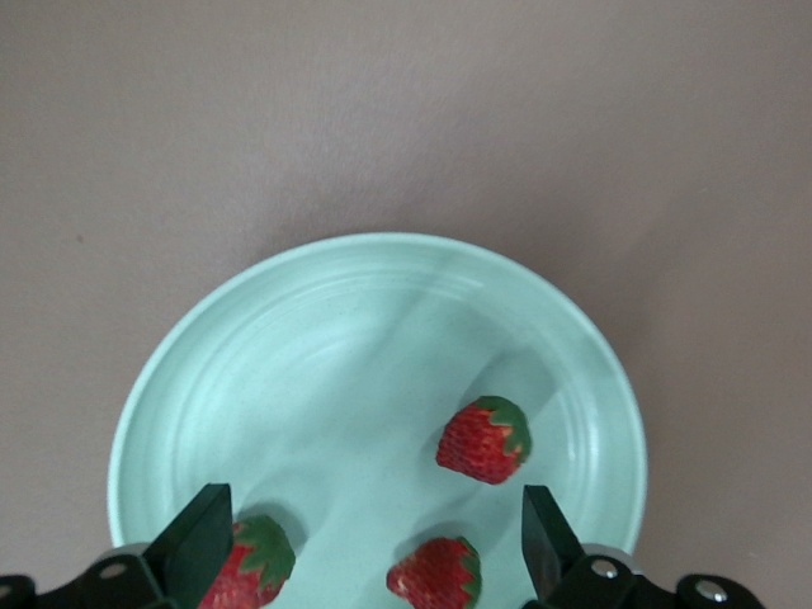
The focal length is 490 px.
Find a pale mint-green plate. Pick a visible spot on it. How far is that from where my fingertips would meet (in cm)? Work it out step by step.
Where the fingertips would meet: pixel (379, 496), depth ~ 16.4 cm
Pale mint-green plate: pixel (306, 390), depth ~ 19.4 cm
Forward = object depth - fingertip depth = 19.4 - 16.4 = 3.0 cm
Right of the fingertips ~ -3.0 cm
Down from the fingertips ~ -3.1 cm
Total distance = sqrt(forward**2 + right**2 + down**2) = sqrt(3.0**2 + (-3.0)**2 + (-3.1)**2) = 5.3 cm
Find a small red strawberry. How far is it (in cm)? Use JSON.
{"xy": [258, 567], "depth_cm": 18.2}
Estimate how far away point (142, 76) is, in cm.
17.6
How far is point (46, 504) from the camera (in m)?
0.194
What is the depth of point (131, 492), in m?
0.177
